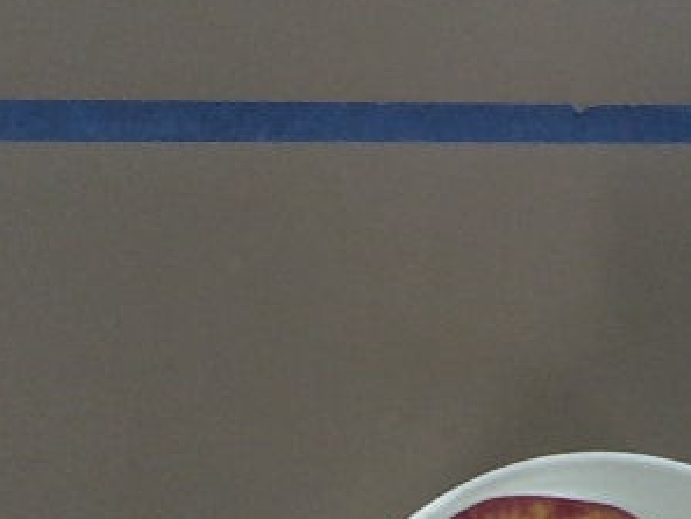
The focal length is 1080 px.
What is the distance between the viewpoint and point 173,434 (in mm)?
245

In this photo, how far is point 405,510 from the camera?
9.52 inches

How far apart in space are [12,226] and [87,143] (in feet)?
0.080

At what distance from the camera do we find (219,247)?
24.8 cm

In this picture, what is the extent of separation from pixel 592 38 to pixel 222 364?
114mm

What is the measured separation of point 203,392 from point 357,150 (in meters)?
0.064

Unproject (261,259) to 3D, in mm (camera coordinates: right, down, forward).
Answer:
(-19, 0, 248)

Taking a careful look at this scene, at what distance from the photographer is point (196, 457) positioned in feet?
0.801

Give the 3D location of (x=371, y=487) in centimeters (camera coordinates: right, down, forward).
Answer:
(0.6, 5.0, 24.2)

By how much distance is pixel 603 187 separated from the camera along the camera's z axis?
247 millimetres

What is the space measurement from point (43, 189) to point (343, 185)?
0.067 m

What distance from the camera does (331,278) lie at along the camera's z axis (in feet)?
0.810

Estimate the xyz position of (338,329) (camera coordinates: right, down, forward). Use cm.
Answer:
(-0.1, 1.5, 24.6)

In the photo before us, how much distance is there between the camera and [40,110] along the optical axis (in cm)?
25.2

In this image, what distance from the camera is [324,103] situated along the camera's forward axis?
25.1cm

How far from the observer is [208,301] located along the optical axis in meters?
0.247

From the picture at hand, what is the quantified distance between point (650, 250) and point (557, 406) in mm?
42
